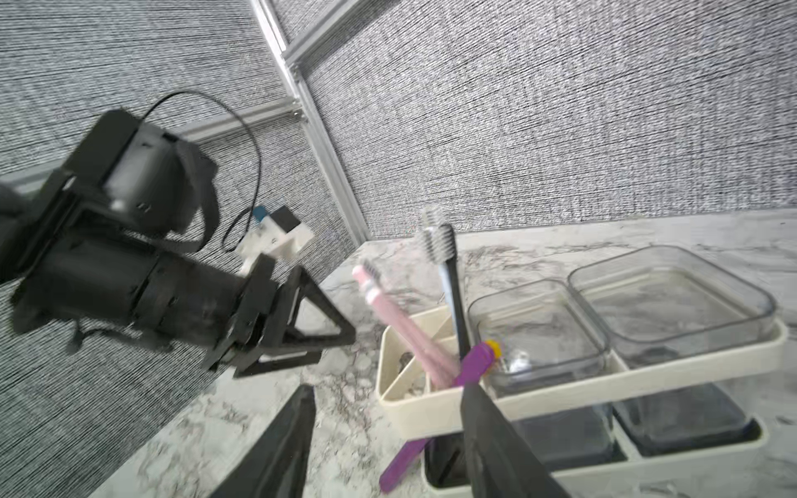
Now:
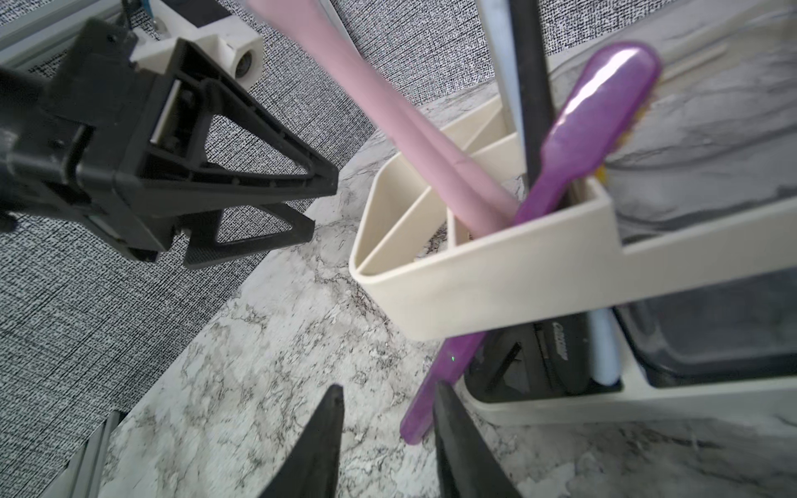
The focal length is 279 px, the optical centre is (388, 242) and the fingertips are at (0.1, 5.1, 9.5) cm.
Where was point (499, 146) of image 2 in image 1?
[449, 340]
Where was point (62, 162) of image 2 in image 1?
[250, 333]
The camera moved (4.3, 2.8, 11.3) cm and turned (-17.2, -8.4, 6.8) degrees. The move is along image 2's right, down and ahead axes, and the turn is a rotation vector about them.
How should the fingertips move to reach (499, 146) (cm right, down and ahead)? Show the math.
Same point in image 1: (449, 340)
Lens distortion: small, but non-square pixels can throw off triangulation
Depth ≈ 9.7 cm
Right of the camera ≈ 3.9 cm
Down from the camera ≈ -3.1 cm
From the fingertips = (right, down, depth) - fingertips = (3.9, -3.1, 9.7) - (0.1, 5.1, 9.5) = (3.8, -8.2, 0.2) cm
Is that point where the fingertips would close? no
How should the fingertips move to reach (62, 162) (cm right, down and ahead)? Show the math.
Same point in image 1: (250, 333)
Lens distortion: small
Corrected for the turn = (250, 333) rotated by (17.2, 8.4, -6.8) degrees = (309, 255)
Disparity in x = 309 - 62 = 247 px
Pixels from centre = 309 - 388 = -79 px
Depth = (focal length × move right - pixels from centre × move ahead) / disparity = (279 × 4.3 - (-79) × 11.3) / 247 = (1199.7 - (-892.7)) / 247 = 2092.4 / 247 = 8.5 cm
Right of the camera ≈ -9.9 cm
Down from the camera ≈ -2.2 cm
From the fingertips = (right, down, depth) - fingertips = (-9.9, -2.2, 8.5) - (0.1, 5.1, 9.5) = (-10.0, -7.3, -1.0) cm
Is that point where the fingertips would close? no
